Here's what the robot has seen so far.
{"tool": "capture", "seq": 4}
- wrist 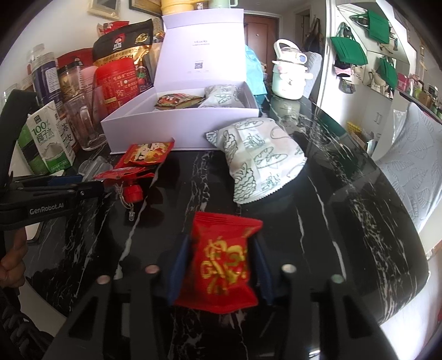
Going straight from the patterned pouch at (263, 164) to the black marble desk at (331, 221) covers 8.9cm.
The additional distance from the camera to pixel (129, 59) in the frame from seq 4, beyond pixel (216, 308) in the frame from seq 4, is 17.6cm.
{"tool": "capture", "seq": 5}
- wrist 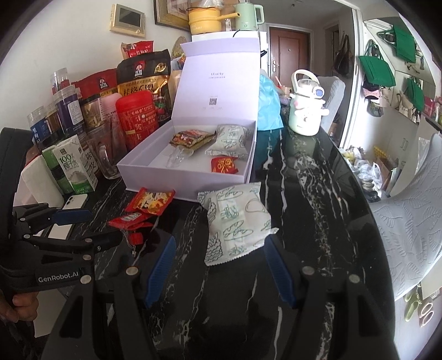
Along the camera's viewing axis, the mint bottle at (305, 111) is 36.9cm out.
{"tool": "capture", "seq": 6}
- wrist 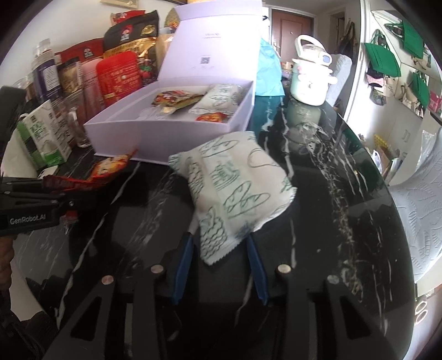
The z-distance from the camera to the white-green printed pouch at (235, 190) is 11.0cm.
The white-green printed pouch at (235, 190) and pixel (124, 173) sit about 15.2cm from each other.
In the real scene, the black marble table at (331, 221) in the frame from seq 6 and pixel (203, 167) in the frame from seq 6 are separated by 13.0cm, point to point.
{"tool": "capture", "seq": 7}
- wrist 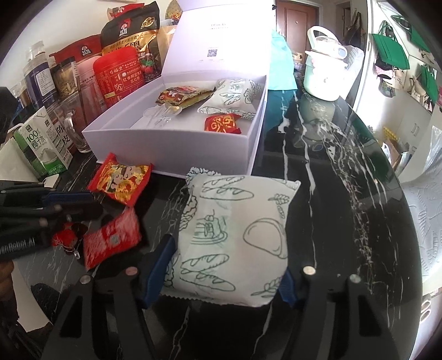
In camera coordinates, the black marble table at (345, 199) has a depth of 14.3cm.
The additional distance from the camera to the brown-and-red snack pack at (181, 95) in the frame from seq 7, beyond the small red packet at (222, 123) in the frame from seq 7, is 5.6cm.
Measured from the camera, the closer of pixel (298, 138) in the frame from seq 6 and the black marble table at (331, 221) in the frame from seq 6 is the black marble table at (331, 221) in the frame from seq 6.
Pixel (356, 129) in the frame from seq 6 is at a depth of 148.2cm.
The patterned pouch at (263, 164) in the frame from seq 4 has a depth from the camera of 14.1cm.
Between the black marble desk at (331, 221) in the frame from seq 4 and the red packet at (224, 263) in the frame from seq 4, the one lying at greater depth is the black marble desk.
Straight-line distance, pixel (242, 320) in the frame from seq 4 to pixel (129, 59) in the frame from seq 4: 46.9cm.
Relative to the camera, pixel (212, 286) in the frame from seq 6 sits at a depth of 10.7cm.
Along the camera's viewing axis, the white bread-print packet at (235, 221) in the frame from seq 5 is 18.2cm out.
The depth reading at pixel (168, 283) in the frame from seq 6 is 6.8cm.
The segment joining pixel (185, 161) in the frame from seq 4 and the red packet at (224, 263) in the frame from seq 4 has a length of 14.7cm.
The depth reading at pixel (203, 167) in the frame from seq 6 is 12.5cm.
